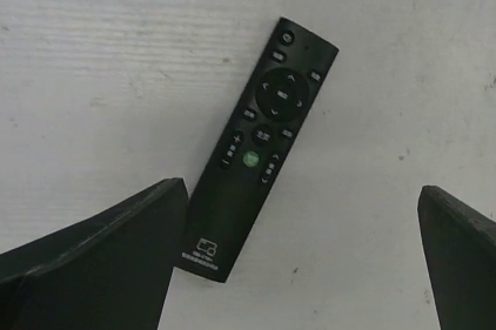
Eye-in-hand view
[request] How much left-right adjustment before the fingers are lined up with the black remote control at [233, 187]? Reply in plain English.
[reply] Probably 42 mm to the left.
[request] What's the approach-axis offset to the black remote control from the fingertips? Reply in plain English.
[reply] Roughly 60 mm ahead of the tips.
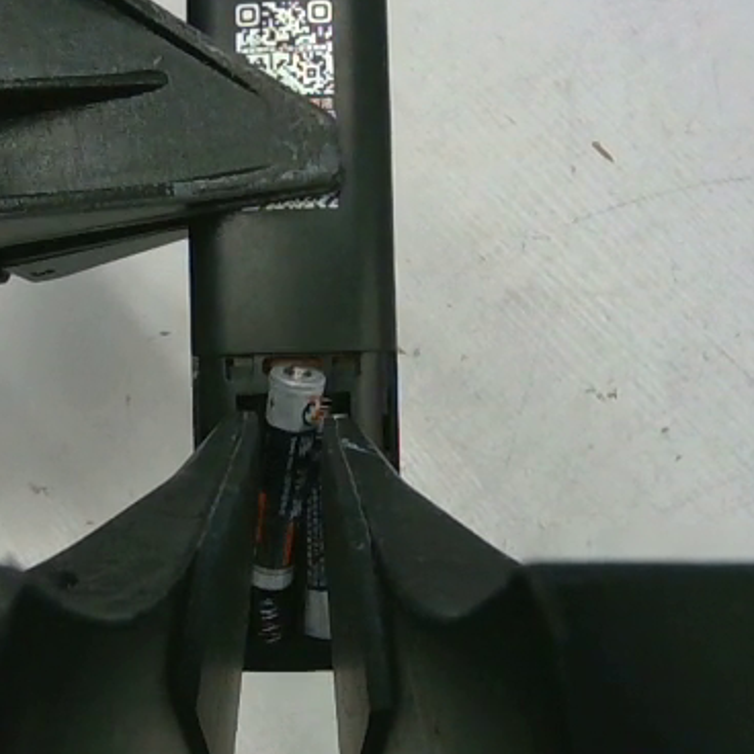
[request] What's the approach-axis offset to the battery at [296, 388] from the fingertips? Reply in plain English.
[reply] Roughly 5 mm ahead of the tips.
